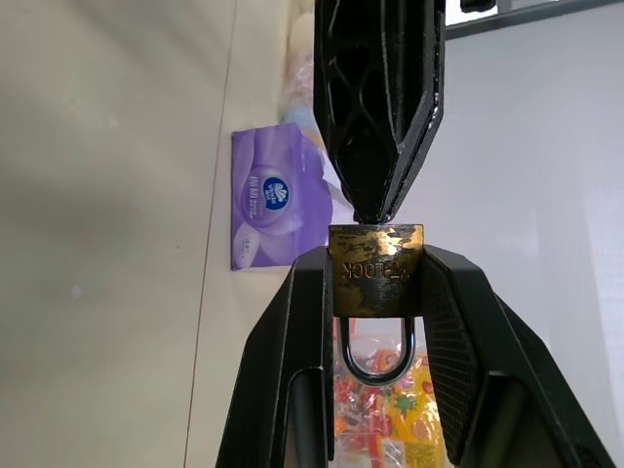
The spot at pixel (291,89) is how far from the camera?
456 millimetres
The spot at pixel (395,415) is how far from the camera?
385 millimetres
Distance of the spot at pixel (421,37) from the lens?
84 millimetres
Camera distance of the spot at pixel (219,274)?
316 millimetres
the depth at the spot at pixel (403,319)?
103 millimetres
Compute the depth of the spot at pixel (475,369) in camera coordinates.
61 millimetres
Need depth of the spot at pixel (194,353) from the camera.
276 millimetres
